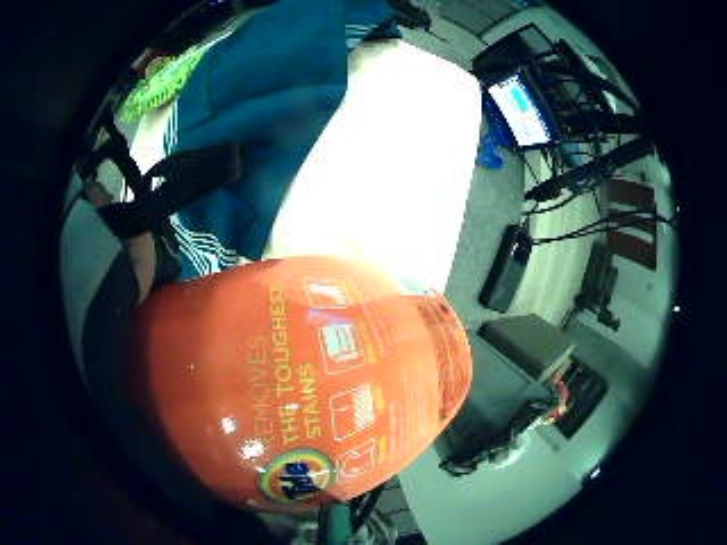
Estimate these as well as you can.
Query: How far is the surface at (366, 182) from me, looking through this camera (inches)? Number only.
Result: 7.1
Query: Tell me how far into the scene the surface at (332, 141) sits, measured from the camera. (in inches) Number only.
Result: 6.3
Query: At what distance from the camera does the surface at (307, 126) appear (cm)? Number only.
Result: 14.2
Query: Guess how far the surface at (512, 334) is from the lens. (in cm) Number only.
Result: 87.9
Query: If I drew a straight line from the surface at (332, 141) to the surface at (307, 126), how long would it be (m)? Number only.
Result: 0.032
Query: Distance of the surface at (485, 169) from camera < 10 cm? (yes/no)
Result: No.
